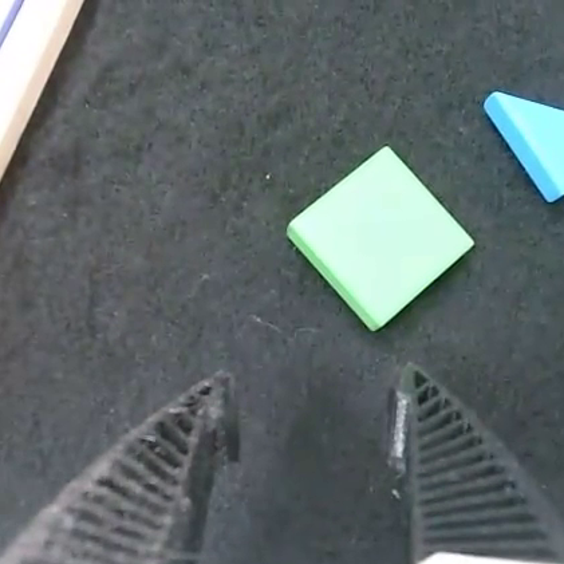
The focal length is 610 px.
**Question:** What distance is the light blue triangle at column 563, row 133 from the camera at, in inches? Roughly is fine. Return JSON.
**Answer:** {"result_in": 7}

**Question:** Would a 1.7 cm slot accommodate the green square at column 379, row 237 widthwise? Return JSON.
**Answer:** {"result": false}

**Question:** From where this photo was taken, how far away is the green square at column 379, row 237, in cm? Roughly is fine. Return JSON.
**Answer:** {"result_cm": 16}

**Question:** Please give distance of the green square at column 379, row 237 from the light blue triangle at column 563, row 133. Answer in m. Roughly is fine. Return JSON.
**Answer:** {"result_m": 0.06}

